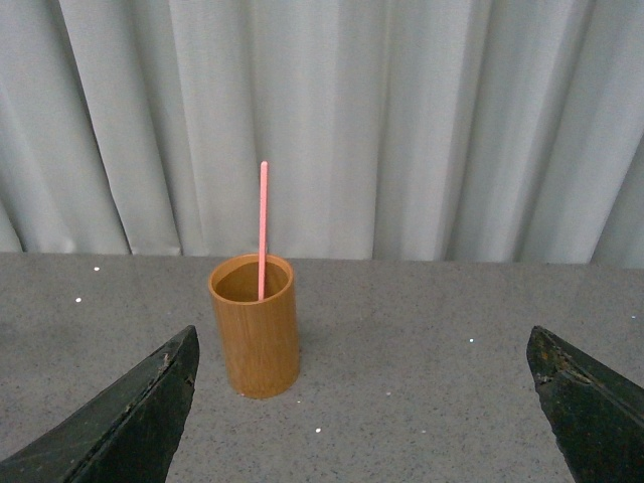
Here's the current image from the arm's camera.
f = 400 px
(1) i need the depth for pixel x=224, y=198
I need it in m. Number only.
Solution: 0.592
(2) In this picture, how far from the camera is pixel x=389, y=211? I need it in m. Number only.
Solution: 0.649
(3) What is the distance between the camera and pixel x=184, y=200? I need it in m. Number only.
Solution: 0.624
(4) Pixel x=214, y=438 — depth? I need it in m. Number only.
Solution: 0.381
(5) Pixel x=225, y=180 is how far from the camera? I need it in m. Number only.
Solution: 0.576
